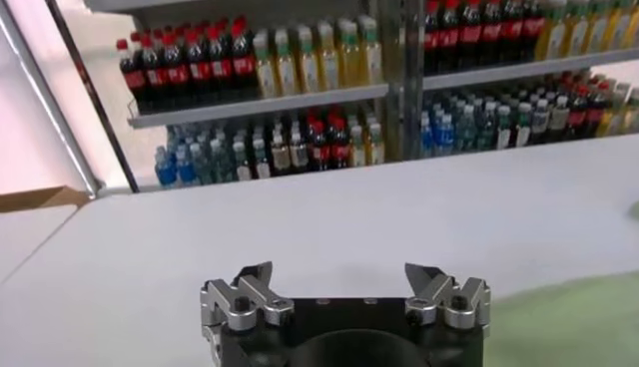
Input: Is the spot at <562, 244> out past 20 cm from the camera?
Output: Yes
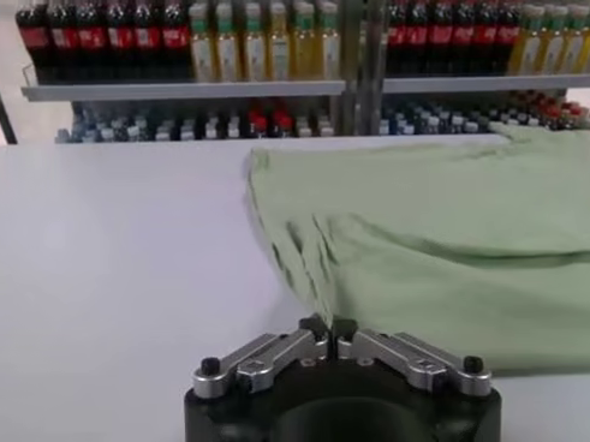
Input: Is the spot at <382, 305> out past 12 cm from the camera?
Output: Yes
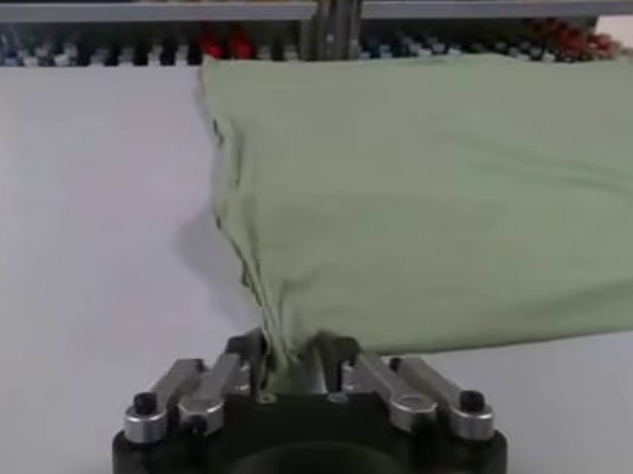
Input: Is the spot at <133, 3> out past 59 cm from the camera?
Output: Yes
